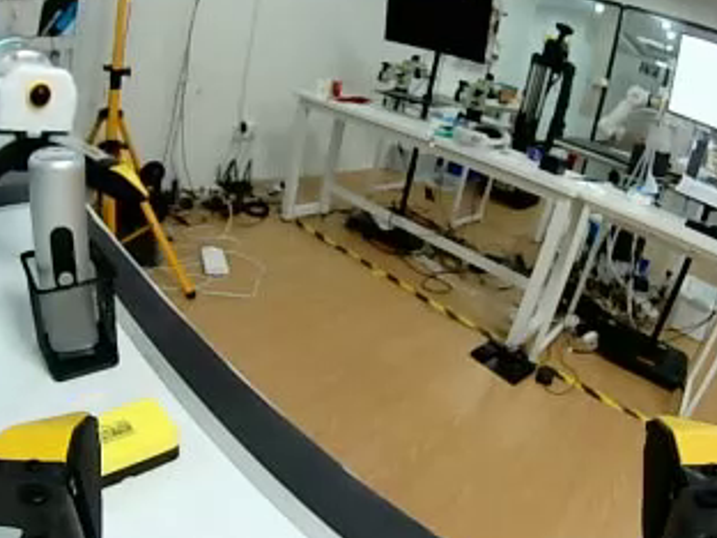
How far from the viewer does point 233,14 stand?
2.50 m

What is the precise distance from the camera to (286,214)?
2776 mm

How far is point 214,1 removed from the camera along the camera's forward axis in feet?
7.80

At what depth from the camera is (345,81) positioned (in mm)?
3413

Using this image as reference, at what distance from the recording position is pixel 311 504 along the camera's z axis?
0.33m

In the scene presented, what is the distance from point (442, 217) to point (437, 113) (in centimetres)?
86.0

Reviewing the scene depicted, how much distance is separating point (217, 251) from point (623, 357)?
1.97 meters

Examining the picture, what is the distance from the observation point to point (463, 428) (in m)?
1.53

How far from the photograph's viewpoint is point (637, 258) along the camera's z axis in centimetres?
264.3

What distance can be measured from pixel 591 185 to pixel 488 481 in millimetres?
1190

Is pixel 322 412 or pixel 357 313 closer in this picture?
pixel 322 412

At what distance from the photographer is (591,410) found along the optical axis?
66.07 inches

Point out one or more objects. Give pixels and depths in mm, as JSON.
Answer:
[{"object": "eraser", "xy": [143, 440], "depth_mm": 316}, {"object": "probe", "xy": [56, 205], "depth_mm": 323}]

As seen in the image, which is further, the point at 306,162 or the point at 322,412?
the point at 306,162

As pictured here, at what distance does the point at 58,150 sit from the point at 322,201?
2607mm

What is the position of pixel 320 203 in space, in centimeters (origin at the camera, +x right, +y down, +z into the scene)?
(-23.1, -39.5, 291.7)

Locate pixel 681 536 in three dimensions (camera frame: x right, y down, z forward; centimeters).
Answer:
(5.9, 5.3, 6.6)
